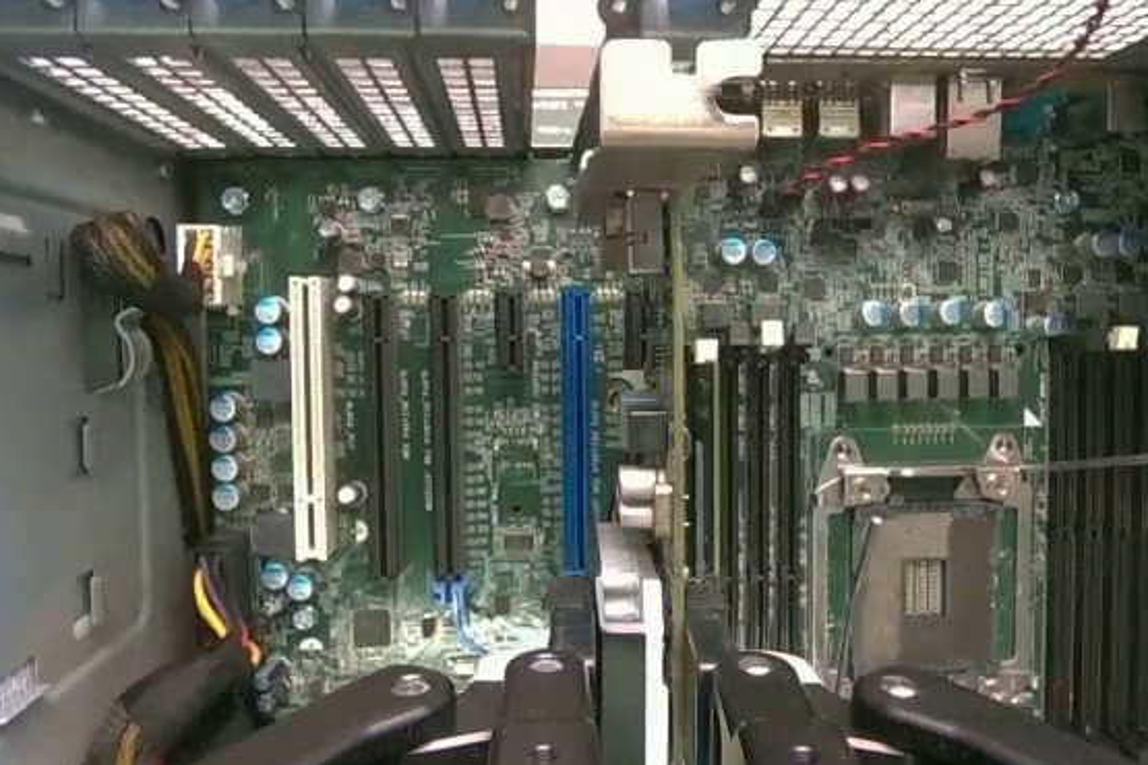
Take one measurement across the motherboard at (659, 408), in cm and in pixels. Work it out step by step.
Physical span ≈ 27.2 cm
Edges: (212, 411), (1052, 407)
Apparent span = √((1052 − 212)² + (411 − 407)²) = 840 px
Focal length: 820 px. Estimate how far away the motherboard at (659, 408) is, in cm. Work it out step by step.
Distance from the camera = focal length × physical span / apparent span = 820 × 27.2 / 840 = 26.6 cm
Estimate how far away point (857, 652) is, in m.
0.269
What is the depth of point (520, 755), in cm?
8.3
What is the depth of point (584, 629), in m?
0.130
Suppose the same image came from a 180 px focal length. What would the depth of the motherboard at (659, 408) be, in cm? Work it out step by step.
Distance from the camera = focal length × physical span / apparent span = 180 × 27.2 / 840 = 5.8 cm
